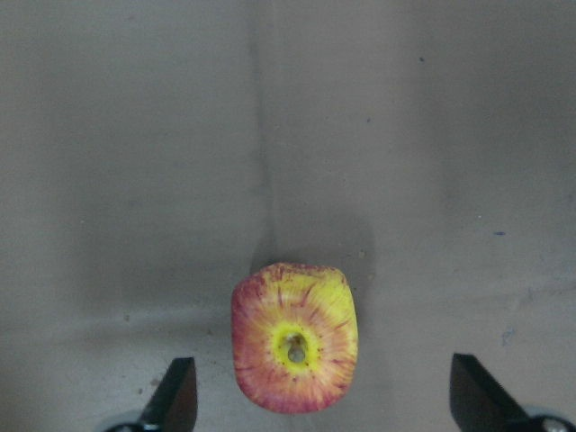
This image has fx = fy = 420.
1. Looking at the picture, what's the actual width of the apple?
5.4cm.
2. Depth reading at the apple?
17.8cm.
